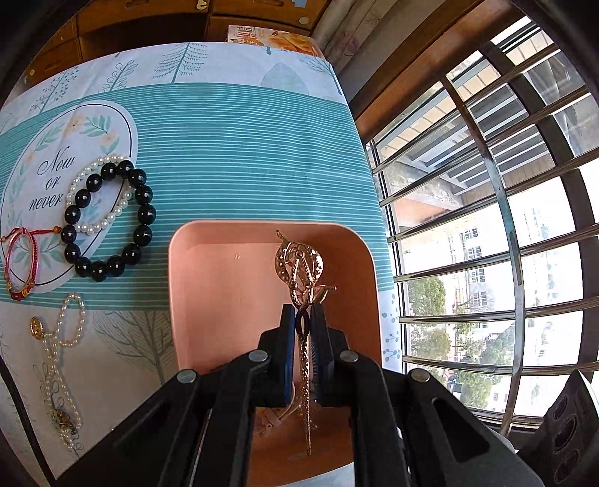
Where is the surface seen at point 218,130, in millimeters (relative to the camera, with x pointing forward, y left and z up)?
(180, 73, 112)

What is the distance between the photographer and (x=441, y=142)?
34.86 inches

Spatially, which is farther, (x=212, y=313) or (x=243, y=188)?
(x=243, y=188)

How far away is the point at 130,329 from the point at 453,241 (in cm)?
59.1

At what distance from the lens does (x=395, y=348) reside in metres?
0.20

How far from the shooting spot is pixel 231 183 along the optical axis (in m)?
0.17

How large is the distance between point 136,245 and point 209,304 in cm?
6.8

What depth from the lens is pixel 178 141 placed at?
0.541ft

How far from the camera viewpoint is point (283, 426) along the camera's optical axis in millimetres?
147

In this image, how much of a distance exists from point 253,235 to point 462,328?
1.721ft

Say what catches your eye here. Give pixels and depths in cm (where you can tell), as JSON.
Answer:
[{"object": "red cord bracelet", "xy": [22, 262]}, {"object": "black bead bracelet", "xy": [109, 217]}, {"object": "pink tray", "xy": [179, 270], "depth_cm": 12.6}, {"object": "pearl necklace", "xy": [54, 357]}, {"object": "gold leaf-shaped hairpin", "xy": [299, 266], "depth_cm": 12.9}, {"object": "barred window", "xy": [486, 224]}]

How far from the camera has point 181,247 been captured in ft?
0.41

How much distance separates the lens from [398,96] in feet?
1.64

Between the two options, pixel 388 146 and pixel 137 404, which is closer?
pixel 137 404

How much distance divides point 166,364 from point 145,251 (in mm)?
83

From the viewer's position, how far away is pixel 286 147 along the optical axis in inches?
7.92

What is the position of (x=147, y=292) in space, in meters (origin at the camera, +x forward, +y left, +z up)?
(0.137, 0.107, -0.027)

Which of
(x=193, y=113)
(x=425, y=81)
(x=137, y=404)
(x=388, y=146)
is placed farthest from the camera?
(x=388, y=146)
